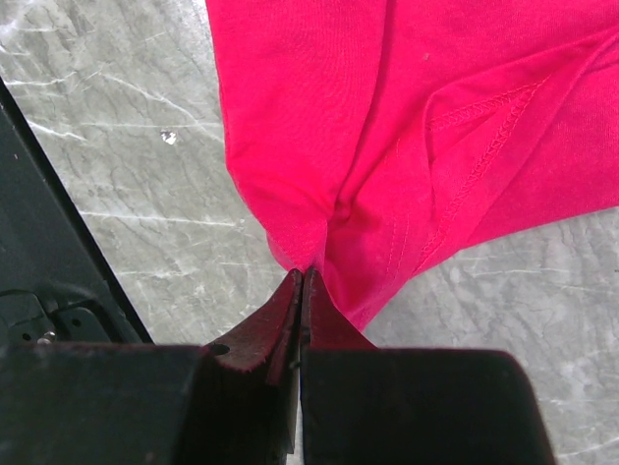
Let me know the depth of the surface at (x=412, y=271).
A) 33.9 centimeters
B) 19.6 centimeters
B
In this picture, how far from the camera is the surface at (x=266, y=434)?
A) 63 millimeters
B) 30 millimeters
A
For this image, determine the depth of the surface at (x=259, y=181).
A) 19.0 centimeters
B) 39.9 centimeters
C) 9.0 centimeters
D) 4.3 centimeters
A
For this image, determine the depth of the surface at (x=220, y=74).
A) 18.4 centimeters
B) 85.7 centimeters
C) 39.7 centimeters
A
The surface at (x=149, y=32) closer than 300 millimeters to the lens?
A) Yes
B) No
A
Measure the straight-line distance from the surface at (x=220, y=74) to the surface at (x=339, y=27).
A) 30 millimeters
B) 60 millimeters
B
